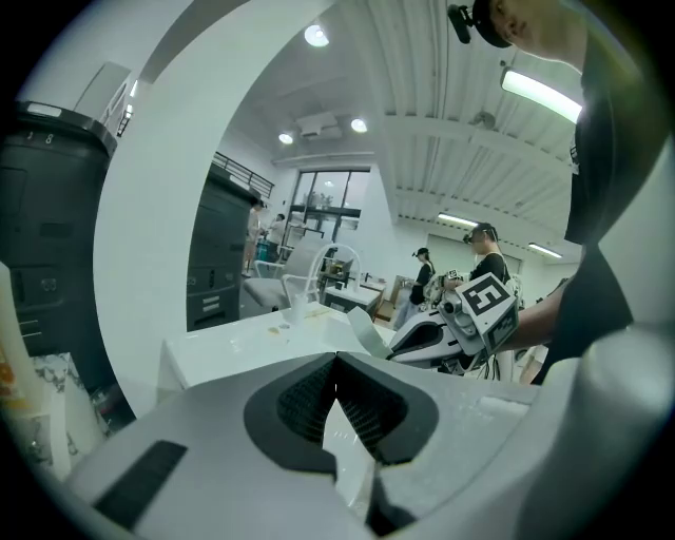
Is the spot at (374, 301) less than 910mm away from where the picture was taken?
No
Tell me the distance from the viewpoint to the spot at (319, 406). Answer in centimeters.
8cm
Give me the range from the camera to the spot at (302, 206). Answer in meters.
6.30m
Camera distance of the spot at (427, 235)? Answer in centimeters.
473cm
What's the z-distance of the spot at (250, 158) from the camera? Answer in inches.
201in
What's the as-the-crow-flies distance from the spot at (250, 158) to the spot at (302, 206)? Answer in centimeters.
291cm
